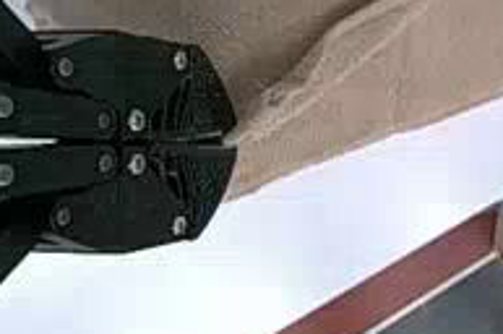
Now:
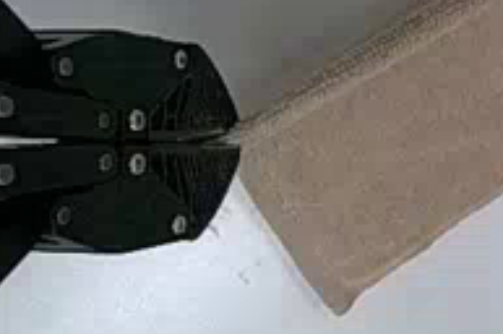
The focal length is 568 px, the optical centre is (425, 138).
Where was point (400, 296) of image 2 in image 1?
[241, 246]
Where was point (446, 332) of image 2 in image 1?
[287, 276]
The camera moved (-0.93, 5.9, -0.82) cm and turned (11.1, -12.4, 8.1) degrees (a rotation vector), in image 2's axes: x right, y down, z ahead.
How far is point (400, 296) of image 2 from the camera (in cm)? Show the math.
In image 1: (241, 246)
Lens distortion: small
With the camera's turn undone = (241, 246) rotated by (-11.1, 12.4, -8.1) degrees = (388, 376)
Disparity in y = 376 − 296 = 80 px
Pixels from centre = 376 − 138 = 238 px
Depth = (focal length × move down − pixels from centre × move ahead) / disparity = (568 × 5.9 − 238 × (-0.82)) / 80 = (3351.2 − (-195.16)) / 80 = 3546.36 / 80 = 44.3 cm
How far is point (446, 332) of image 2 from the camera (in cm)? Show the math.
In image 1: (287, 276)
Lens distortion: small
With the camera's turn undone = (287, 276) rotated by (-11.1, 12.4, -8.1) degrees = (437, 405)
Disparity in y = 405 − 332 = 73 px
Pixels from centre = 405 − 138 = 267 px
Depth = (focal length × move down − pixels from centre × move ahead) / disparity = (568 × 5.9 − 267 × (-0.82)) / 73 = (3351.2 − (-218.94)) / 73 = 3570.14 / 73 = 48.9 cm
